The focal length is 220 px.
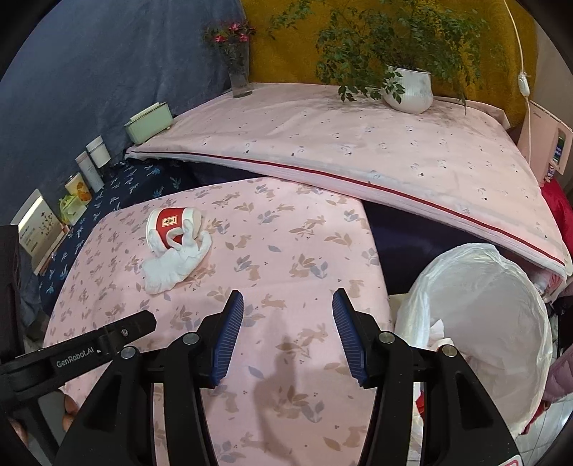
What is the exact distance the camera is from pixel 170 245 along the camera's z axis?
0.971 ft

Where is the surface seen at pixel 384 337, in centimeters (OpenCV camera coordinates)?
(3.8, 3.8, 7.6)

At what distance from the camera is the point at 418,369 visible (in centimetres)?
6.3

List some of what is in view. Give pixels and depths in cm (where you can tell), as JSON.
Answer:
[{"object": "potted plant", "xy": [408, 89], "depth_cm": 42.9}, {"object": "cup", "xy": [168, 222], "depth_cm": 30.8}, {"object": "pink appliance", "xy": [548, 143]}, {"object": "flower vase", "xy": [237, 72], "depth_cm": 80.4}, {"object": "white-lined trash bin", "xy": [494, 286]}, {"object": "green box", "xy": [148, 121], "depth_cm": 64.1}]

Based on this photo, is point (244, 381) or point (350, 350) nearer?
point (350, 350)

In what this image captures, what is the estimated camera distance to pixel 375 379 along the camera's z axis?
63mm

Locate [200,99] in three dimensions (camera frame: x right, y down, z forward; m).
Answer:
(-0.454, -0.736, 0.920)

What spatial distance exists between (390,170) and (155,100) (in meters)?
1.030

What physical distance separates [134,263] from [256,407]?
0.299 metres

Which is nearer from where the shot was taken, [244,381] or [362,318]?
[362,318]

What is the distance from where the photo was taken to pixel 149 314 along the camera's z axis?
151 millimetres

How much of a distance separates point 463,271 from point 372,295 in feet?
0.456

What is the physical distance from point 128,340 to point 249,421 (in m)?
0.132

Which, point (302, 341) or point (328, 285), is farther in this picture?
point (328, 285)

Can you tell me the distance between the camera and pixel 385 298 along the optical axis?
22.4 centimetres

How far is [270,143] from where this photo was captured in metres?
0.396

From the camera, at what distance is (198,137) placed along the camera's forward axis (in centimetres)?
50.8

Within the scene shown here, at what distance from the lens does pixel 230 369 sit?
0.195m
